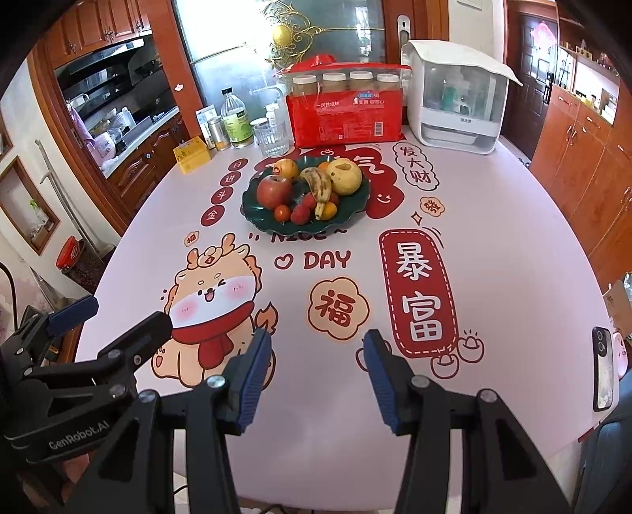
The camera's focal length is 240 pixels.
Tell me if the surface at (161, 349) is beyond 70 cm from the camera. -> No.
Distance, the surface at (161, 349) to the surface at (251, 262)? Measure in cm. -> 20.5 cm.
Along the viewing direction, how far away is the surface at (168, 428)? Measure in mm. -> 64 mm.
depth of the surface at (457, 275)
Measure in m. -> 0.317 m.
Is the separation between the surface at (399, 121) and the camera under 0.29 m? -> No.
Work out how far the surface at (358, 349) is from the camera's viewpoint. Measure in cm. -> 28.0 cm.
